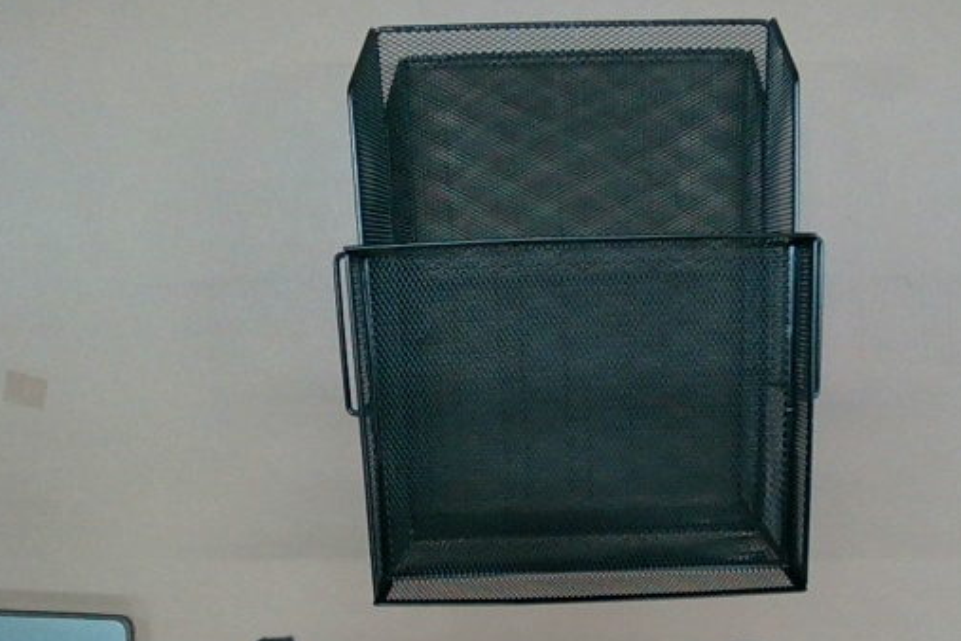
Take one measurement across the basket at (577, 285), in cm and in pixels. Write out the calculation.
Actual size ~ 37.2 cm
Edges: (571, 25), (587, 597)
Size in pixels = sqrt((587 - 571)**2 + (597 - 25)**2) = 572 px
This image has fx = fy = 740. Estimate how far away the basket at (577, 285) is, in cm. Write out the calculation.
Distance from the camera = focal length * actual size / size in pixels = 740 * 37.2 / 572 = 48.1 cm
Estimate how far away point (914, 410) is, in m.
0.552
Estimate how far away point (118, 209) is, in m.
0.521
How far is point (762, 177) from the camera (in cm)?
47.7
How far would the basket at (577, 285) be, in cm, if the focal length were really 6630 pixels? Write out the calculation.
Distance from the camera = focal length * actual size / size in pixels = 6630 * 37.2 / 572 = 431.2 cm
